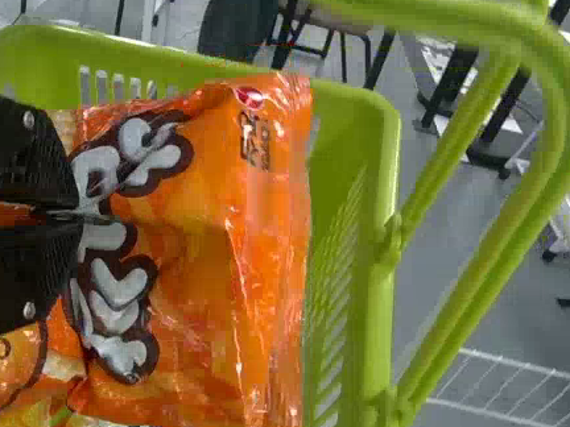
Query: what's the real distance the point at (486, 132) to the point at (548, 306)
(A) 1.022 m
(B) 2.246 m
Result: (A) 1.022 m
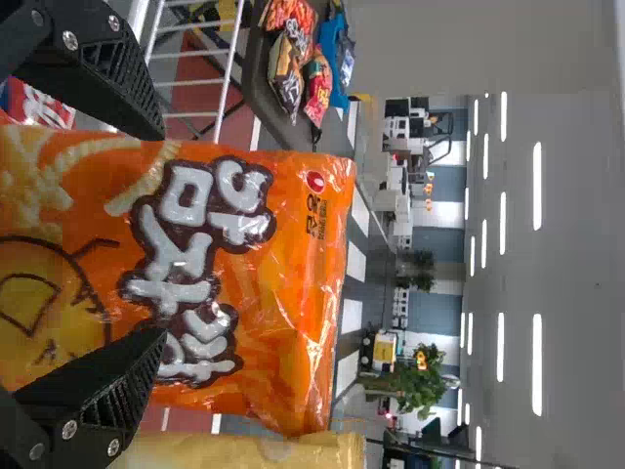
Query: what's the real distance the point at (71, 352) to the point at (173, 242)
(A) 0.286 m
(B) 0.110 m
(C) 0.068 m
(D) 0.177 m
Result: (C) 0.068 m
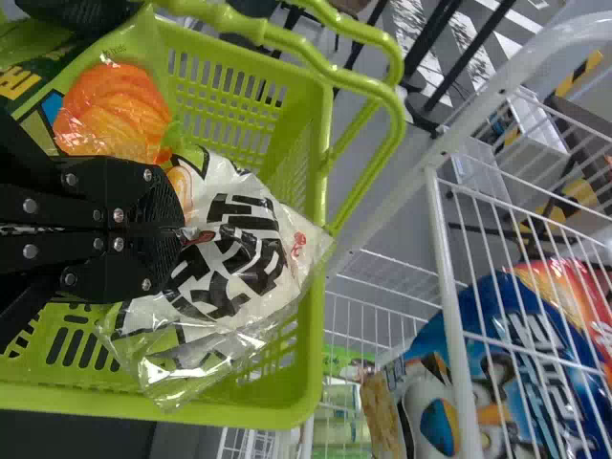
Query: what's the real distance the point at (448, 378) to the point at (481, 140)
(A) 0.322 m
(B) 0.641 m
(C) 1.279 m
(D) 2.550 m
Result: (D) 2.550 m
